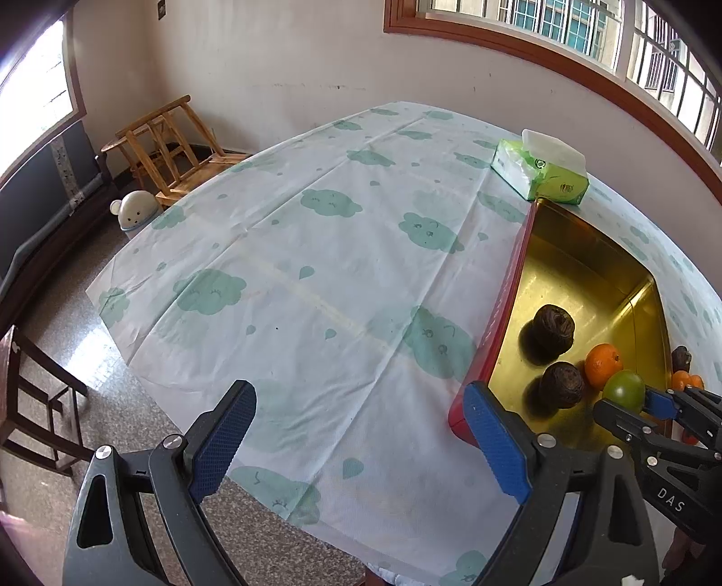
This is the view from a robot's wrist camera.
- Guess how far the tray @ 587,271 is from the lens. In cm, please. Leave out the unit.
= 23.3
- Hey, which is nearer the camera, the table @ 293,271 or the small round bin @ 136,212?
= table
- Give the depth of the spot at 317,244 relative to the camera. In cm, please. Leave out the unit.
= 23.7
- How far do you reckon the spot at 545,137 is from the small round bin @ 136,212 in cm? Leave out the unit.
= 140.3
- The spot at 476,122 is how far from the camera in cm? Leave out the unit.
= 49.1
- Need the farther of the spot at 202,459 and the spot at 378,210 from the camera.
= spot at 378,210
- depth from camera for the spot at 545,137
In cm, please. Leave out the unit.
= 25.9
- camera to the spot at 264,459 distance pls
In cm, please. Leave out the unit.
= 13.7
